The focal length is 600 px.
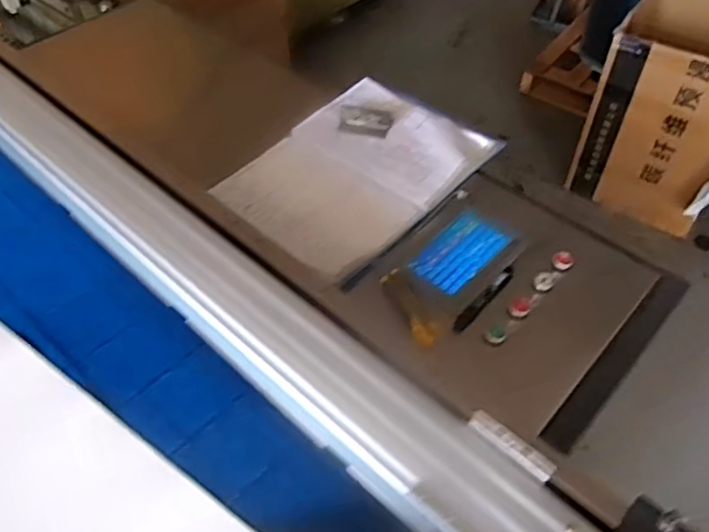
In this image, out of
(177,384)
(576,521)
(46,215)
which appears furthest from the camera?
(46,215)

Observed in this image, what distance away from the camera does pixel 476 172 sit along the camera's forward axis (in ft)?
3.431

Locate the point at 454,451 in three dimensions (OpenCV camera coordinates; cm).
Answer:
(9.6, 17.8, 57.4)

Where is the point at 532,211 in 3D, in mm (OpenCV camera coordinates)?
(289, -89, 973)

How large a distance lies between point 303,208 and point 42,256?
405 millimetres

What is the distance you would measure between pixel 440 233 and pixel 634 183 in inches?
47.20

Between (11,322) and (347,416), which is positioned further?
(11,322)

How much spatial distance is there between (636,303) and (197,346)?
0.630 metres

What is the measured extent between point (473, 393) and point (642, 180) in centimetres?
137.5

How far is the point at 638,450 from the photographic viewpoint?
4.444 ft

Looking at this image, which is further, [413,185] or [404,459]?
[413,185]

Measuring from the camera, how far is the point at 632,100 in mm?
1730

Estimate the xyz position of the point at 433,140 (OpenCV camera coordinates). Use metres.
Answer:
(0.137, -0.218, 1.042)

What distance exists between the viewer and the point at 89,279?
87.8 cm

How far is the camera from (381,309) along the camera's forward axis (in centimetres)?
79.2

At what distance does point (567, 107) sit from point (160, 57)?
149.5cm

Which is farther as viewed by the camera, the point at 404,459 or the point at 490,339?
the point at 490,339

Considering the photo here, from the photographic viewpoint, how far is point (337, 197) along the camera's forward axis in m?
0.997

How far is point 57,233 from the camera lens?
940mm

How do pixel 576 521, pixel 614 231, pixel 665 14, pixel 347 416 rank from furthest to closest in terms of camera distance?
pixel 614 231, pixel 665 14, pixel 347 416, pixel 576 521

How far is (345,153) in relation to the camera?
105.7 centimetres

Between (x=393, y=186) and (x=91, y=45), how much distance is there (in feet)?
2.762

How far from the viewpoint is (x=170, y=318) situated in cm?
81.1
